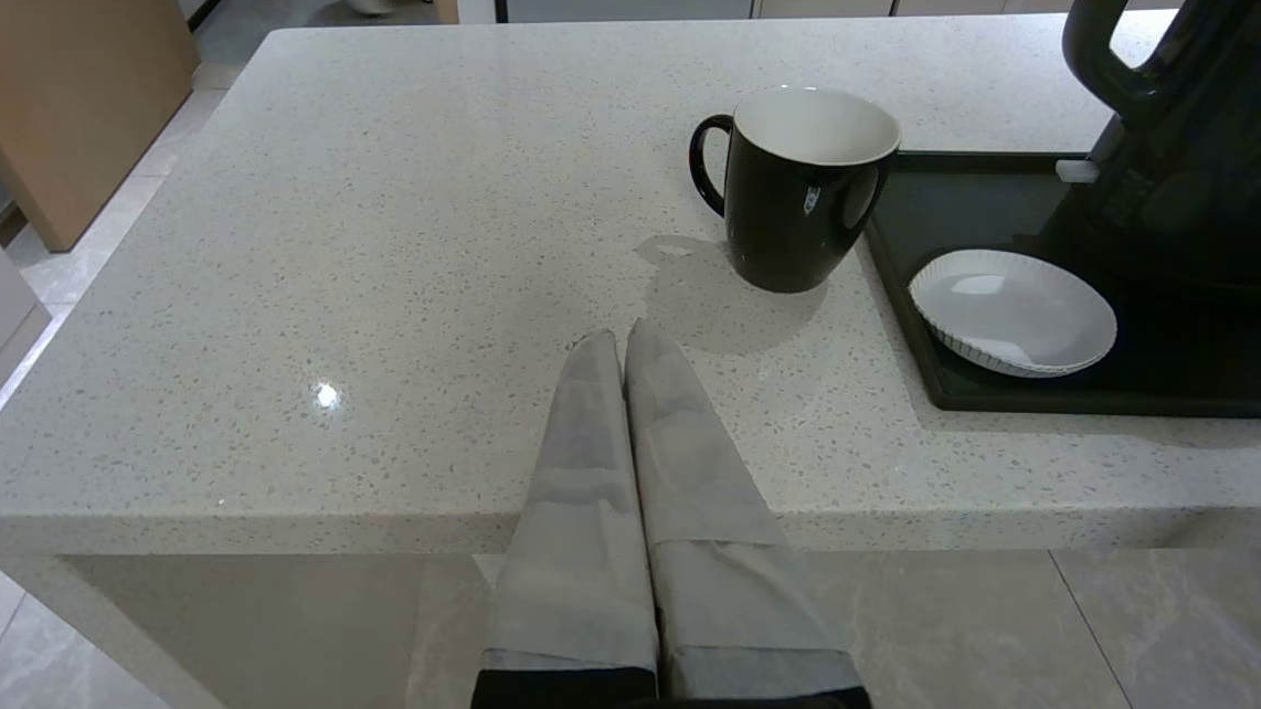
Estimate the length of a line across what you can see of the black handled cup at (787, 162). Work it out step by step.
Physical size ≈ 11.9 cm
Endpoints: (738, 276), (820, 88)
Size in pixels = √((820 − 738)² + (276 − 88)²) = 205 px
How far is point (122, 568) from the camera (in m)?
0.41
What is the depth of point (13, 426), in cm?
39.3
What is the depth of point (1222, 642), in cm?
107.3
